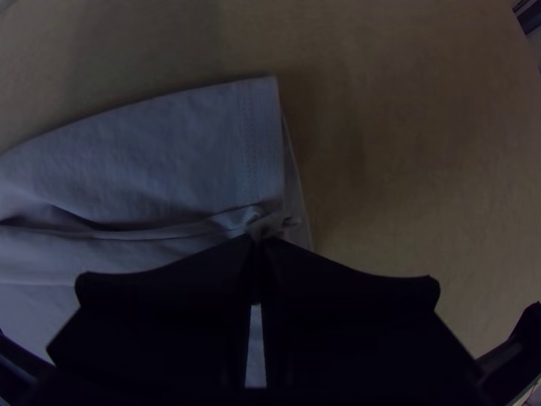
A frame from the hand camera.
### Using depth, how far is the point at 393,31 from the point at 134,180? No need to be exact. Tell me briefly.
Estimated: 170 mm.

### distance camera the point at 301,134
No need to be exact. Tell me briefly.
I'd say 121 mm.

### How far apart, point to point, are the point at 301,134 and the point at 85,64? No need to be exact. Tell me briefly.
139 mm or so.

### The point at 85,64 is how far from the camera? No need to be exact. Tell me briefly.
Maybe 111 mm.

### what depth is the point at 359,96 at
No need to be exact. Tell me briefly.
Somewhere near 122 mm.

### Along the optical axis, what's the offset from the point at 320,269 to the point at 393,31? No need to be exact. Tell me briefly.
The point at 393,31 sits 62 mm further back.

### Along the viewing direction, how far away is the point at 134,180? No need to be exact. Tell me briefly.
Maybe 99 mm.

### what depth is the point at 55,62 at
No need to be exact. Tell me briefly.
Close to 109 mm.

